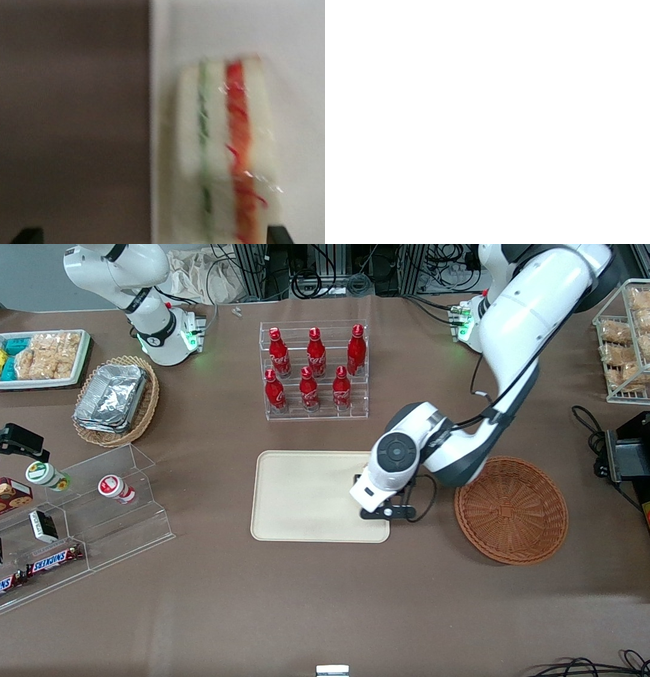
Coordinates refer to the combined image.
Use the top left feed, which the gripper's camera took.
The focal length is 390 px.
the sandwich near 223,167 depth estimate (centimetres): 19.9
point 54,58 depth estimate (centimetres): 25.4
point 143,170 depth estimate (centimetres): 27.5
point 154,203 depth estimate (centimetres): 27.9
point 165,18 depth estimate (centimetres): 23.0
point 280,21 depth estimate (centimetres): 22.1
